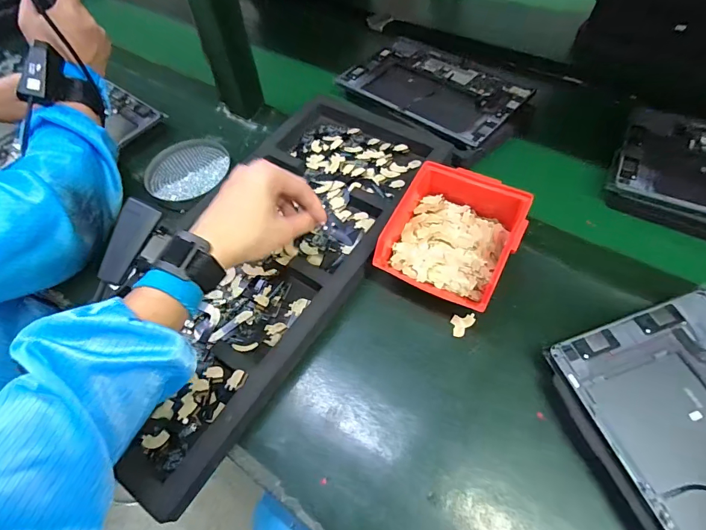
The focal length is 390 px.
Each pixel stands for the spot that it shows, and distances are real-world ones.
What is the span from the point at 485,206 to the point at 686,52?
45.8cm

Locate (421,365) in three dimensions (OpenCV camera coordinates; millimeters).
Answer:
(67, 100, 389)

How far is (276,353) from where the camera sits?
37.1 cm

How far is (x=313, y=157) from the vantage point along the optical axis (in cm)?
52.2

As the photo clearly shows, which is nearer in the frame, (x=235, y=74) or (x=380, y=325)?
(x=380, y=325)

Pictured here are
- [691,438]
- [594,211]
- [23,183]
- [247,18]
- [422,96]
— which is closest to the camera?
[691,438]

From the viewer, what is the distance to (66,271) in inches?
17.67

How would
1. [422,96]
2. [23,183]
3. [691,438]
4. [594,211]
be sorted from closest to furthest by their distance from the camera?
[691,438] → [23,183] → [594,211] → [422,96]

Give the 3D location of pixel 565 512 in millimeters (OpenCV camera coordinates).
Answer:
(170, 198, 315)

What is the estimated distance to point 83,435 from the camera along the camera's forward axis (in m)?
0.258

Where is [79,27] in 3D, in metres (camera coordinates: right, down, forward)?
(-0.342, -0.297, 0.492)

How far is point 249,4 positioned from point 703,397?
1.043 meters

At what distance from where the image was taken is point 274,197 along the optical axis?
0.366 metres

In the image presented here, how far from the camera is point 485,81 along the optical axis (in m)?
0.585

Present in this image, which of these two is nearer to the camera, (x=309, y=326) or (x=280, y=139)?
(x=309, y=326)

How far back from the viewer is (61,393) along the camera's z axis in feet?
0.835

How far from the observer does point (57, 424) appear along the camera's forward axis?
25.2 cm

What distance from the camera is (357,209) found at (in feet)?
1.572

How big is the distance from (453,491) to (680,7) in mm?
731

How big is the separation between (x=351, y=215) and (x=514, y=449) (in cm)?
29.4

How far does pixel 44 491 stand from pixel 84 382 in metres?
0.066

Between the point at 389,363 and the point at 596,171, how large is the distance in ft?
1.166

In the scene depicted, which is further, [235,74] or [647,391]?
[235,74]
